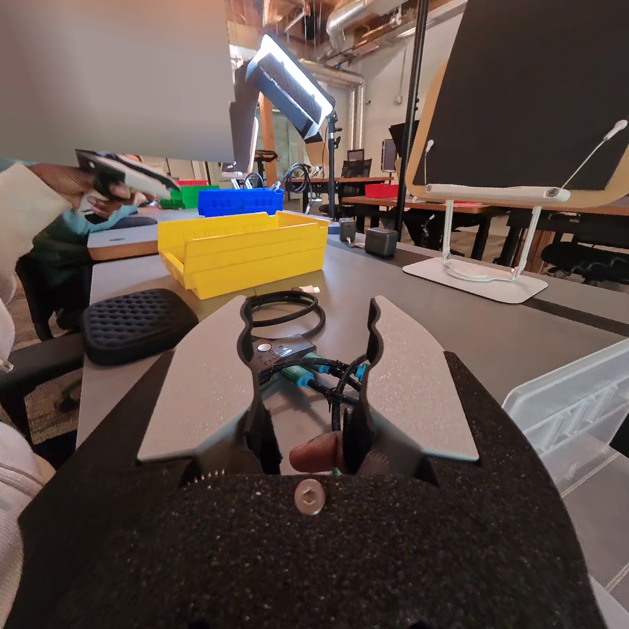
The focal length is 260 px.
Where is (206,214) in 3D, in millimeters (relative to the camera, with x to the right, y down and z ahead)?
(-375, -347, 918)

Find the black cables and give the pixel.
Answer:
(336,396)

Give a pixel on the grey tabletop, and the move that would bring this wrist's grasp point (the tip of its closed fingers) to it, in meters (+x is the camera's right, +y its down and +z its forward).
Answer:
(476,326), offset (0.224, 0.025, 0.217)

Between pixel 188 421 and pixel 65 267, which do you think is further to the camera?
pixel 65 267

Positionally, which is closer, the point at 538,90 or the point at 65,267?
the point at 538,90

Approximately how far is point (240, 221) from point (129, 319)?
0.361 m

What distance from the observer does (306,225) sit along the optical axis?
498 millimetres

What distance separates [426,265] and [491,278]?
131 millimetres

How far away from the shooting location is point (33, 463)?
0.212 m

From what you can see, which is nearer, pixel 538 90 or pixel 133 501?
pixel 133 501

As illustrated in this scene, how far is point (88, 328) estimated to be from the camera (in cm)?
32.7

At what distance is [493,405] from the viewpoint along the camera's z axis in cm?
7.3

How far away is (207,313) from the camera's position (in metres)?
0.402

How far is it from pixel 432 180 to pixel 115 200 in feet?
1.767

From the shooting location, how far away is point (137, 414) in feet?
0.225

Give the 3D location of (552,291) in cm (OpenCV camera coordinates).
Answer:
(42.0, -4.1, 46.5)

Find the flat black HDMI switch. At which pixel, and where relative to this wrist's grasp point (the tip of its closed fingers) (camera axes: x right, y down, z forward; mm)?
(284, 350), offset (-30, 47, 137)

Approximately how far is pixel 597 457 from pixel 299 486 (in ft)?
0.853

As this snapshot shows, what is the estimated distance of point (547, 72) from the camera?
1.225ft

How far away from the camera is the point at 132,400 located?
72mm
